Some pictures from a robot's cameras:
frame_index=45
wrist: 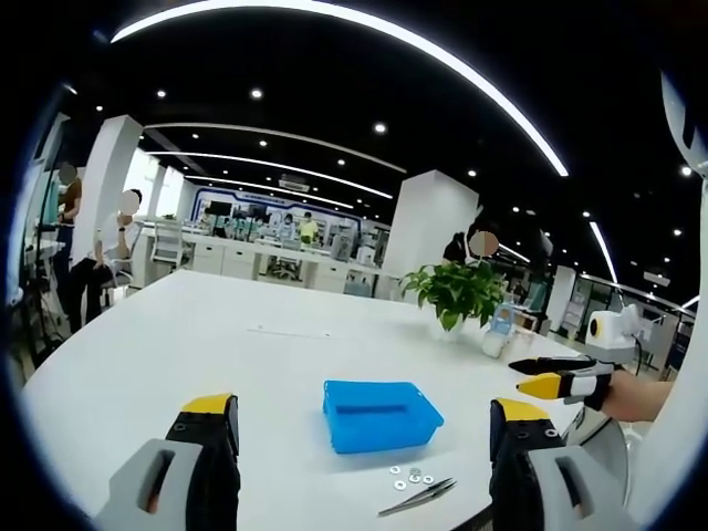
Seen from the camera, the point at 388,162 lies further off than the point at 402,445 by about three hundred twenty-one centimetres.
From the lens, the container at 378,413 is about thirty-seven centimetres away.
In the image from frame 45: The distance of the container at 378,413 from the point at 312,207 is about five hundred fifty-two centimetres.
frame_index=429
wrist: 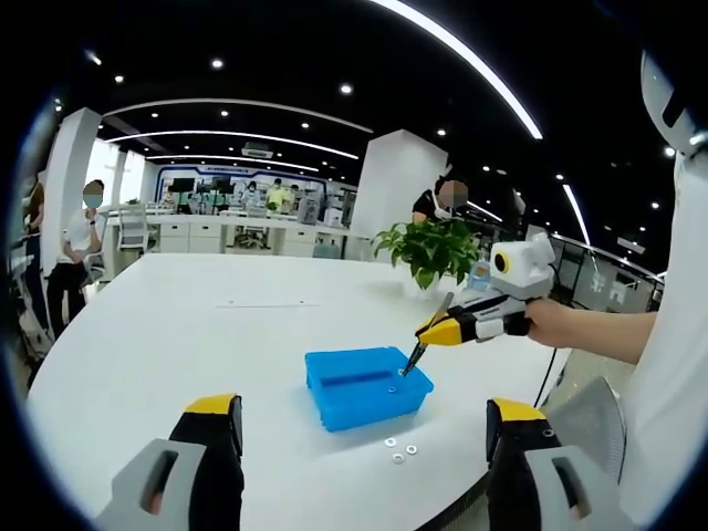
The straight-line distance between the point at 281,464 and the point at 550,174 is four hundred twenty-four centimetres.
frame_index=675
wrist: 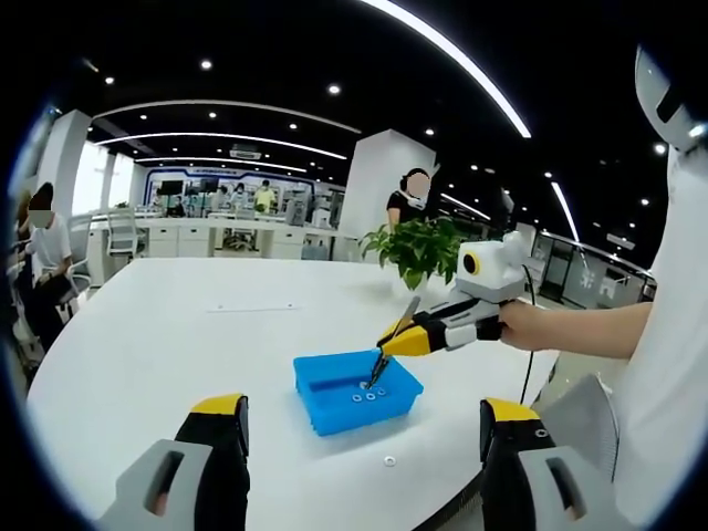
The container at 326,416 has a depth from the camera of twenty-four centimetres.
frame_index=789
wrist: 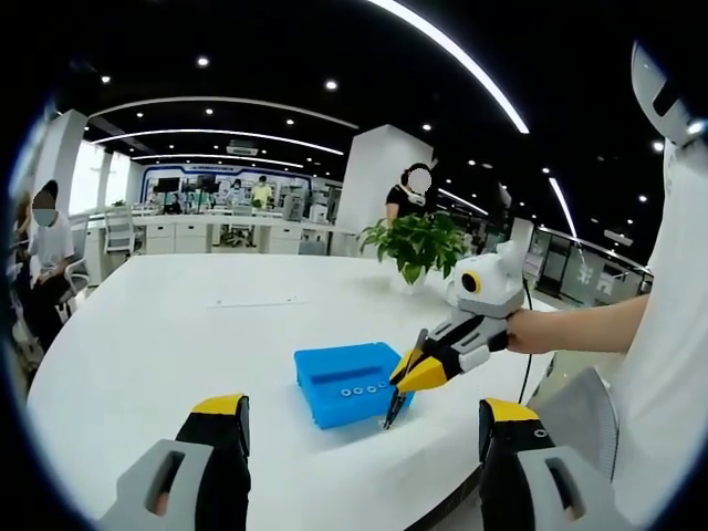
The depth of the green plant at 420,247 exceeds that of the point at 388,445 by forty-seven centimetres.
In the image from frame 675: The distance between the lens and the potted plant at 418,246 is seventy-six centimetres.
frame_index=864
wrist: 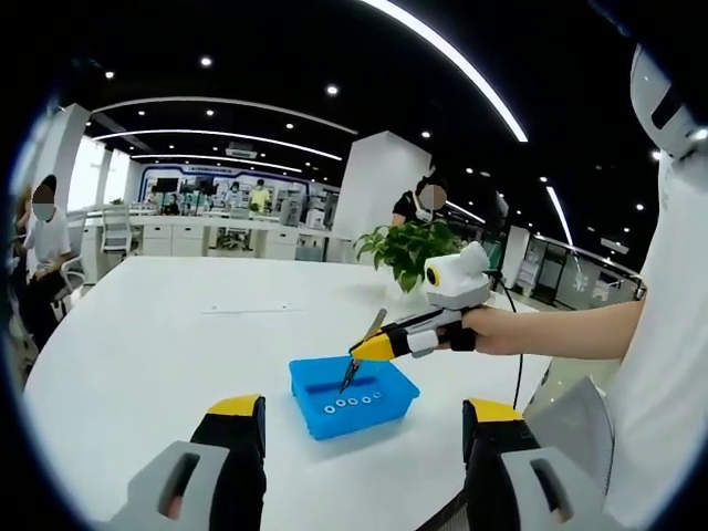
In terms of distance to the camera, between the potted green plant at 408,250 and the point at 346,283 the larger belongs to the point at 346,283.
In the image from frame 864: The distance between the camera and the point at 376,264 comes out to ninety centimetres.
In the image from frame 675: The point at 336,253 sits three hundred seventy-four centimetres from the camera.
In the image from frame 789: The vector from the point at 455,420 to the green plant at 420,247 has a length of fifty-four centimetres.
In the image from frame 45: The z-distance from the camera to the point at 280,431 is twenty-seven centimetres.
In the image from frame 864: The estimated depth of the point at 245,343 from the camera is forty-one centimetres.
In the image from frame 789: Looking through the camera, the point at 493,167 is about three hundred twenty-eight centimetres away.
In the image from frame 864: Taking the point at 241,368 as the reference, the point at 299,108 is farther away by two hundred thirty-seven centimetres.
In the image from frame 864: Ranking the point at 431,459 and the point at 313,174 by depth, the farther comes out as the point at 313,174.
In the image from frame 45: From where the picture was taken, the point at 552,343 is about one hundred seventeen centimetres away.
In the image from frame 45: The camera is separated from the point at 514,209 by three hundred forty-two centimetres.
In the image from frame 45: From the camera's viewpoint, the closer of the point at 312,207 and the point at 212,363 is the point at 212,363.
